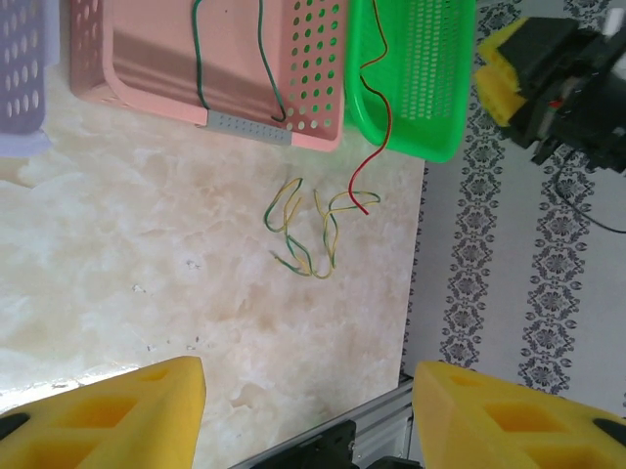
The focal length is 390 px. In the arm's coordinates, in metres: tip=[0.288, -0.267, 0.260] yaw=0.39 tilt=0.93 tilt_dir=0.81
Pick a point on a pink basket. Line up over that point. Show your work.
Pink basket: at (133, 56)
Spot straight below the gripper: (19, 261)
Offset right in the image ≈ 0.080 m
Offset up in the image ≈ 0.147 m
Image right, in the arm's axes = (cos(yaw), sin(yaw)) = (cos(0.39), sin(0.39)) = (0.925, 0.380)
Image up, in the arm's axes = (-sin(yaw), cos(yaw)) = (-0.380, 0.925)
Move = offset right · image right + offset up · image up = 0.080 · (0.925, 0.380) + 0.147 · (-0.380, 0.925) = (0.018, 0.166) m
Target = tip + move = (0.288, -0.267) + (0.018, 0.166) = (0.306, -0.101) m
Length of the move = √(0.018² + 0.166²) = 0.167 m
Lined up before the move (within 0.02 m)? 0.167 ≥ 0.02, so no
